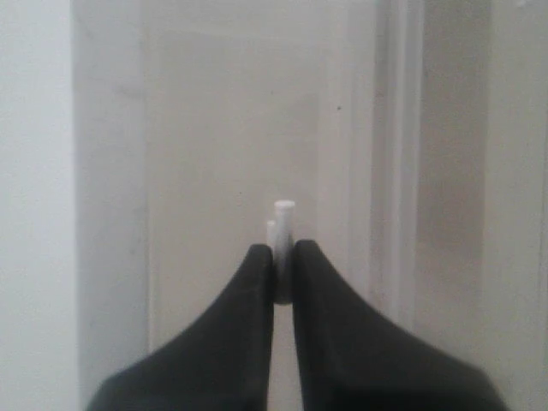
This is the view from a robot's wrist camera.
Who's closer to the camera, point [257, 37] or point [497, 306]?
point [257, 37]
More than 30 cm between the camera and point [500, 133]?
no
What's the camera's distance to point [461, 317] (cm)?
15.9 cm
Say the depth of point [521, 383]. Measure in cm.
16.6 cm
